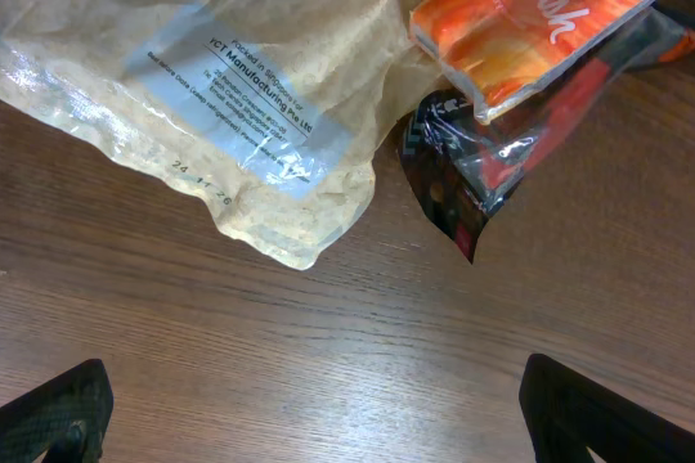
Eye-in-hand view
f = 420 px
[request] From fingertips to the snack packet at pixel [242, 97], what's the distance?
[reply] Something like 0.091 m.
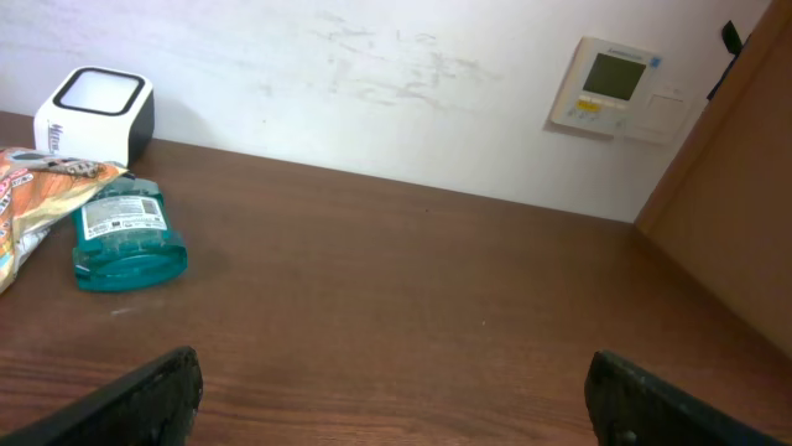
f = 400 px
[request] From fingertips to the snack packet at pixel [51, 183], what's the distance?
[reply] Something like 0.353 m.
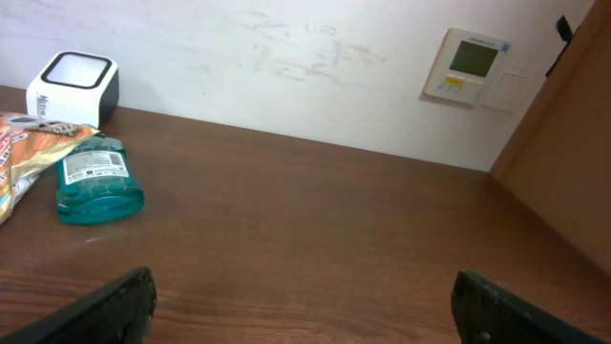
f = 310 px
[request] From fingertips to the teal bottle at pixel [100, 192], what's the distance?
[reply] Something like 0.296 m.
